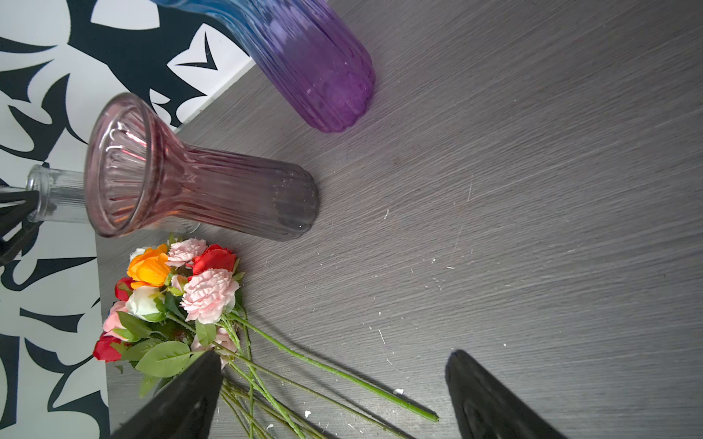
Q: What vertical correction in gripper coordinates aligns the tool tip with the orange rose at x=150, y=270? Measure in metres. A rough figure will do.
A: down 0.16 m
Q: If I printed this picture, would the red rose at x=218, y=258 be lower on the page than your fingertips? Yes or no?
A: no
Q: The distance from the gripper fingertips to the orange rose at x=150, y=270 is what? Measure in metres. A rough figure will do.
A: 0.42 m
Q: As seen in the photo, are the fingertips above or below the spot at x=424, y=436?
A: above
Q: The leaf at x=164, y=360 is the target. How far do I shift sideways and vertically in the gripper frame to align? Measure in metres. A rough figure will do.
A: left 0.25 m, then down 0.24 m
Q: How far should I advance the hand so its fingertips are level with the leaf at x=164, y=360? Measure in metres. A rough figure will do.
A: 0.18 m
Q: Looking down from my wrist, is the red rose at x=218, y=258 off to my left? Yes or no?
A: yes
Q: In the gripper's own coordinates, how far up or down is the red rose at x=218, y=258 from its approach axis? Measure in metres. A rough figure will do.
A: down 0.13 m
